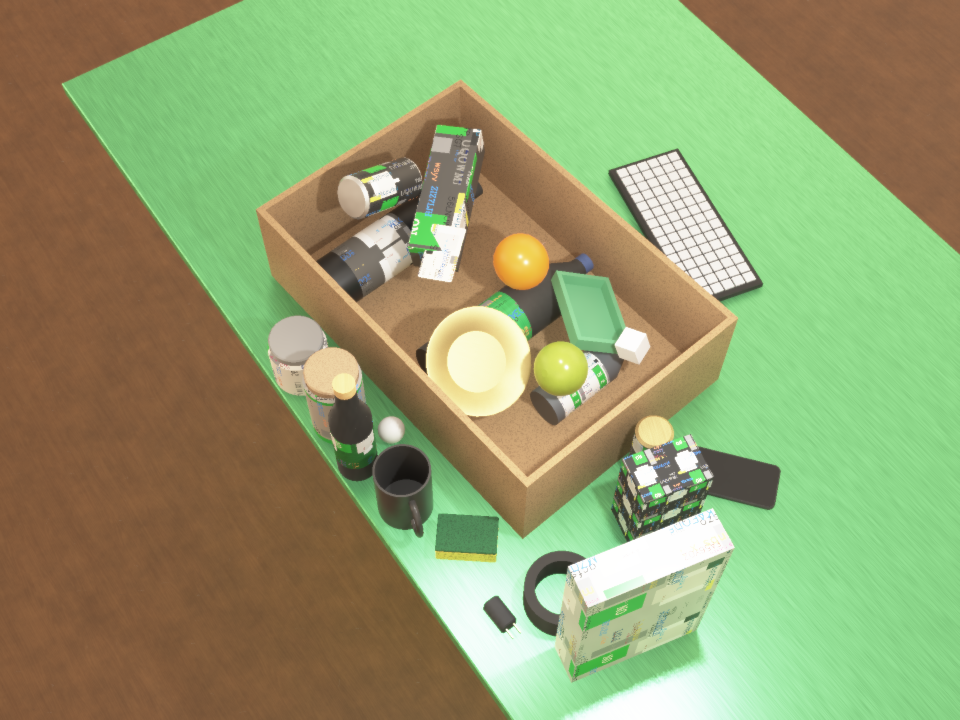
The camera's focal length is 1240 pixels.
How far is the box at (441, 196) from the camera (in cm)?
193.2
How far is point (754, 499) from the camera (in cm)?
177.4
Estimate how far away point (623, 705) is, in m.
1.628
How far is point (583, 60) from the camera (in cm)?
223.0
